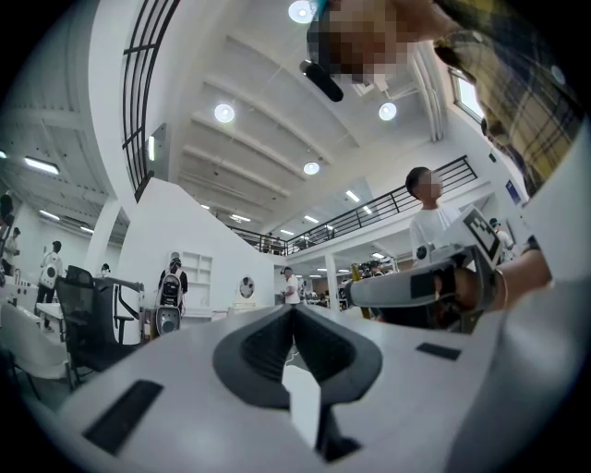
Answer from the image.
Question: Where along the depth axis is the point at (178, 252), counting from the camera?
[1] 17.1 ft
[2] 7.9 ft
Answer: [2] 7.9 ft

Question: As seen in the photo, which lies farther from the camera: the point at (371, 161) or the point at (201, 217)?
[1] the point at (371, 161)
[2] the point at (201, 217)
Answer: [1] the point at (371, 161)

Question: Measure the point at (225, 140) to the point at (201, 217), straight line.
[1] 4.7 ft
[2] 20.3 ft
[3] 2.2 ft
[4] 9.7 ft
Answer: [4] 9.7 ft

Question: How much distance separates the camera from the point at (323, 257)?
[1] 17.1 ft
[2] 8.2 ft
Answer: [1] 17.1 ft

